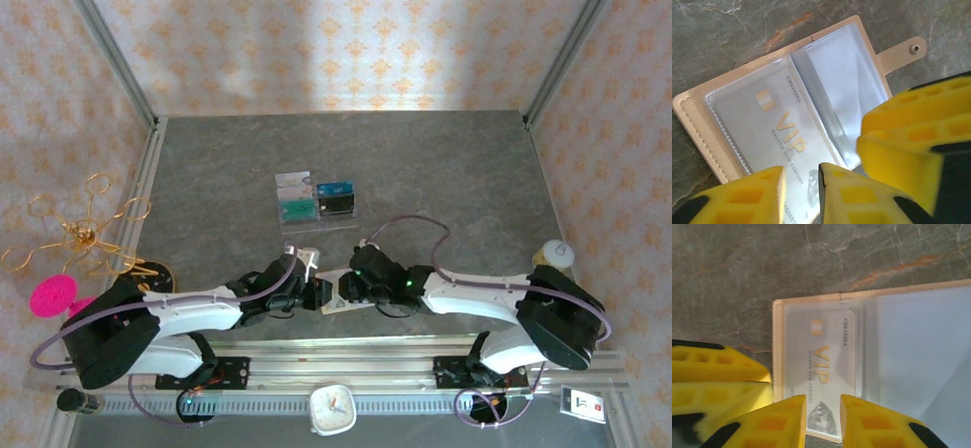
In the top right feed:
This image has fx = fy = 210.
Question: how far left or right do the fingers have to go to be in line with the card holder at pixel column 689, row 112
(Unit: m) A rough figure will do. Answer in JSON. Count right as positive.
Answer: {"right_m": -0.06}

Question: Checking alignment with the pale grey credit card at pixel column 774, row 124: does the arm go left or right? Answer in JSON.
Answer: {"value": "left"}

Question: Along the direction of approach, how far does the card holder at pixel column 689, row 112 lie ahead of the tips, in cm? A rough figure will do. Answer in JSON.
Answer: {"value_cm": 2}

